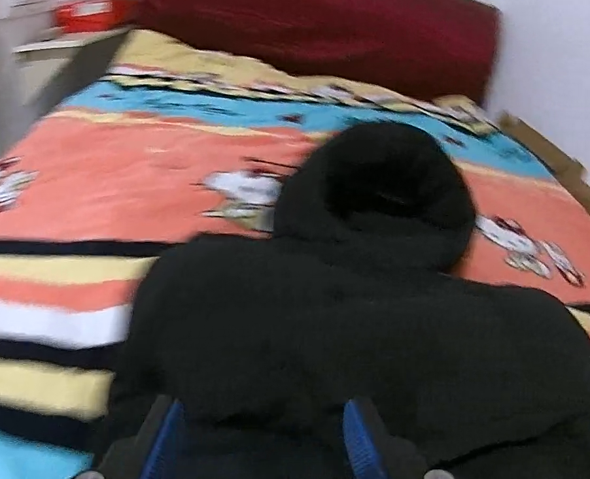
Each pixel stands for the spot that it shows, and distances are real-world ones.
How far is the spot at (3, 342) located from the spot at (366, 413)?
37.8 centimeters
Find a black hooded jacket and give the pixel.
(335, 342)
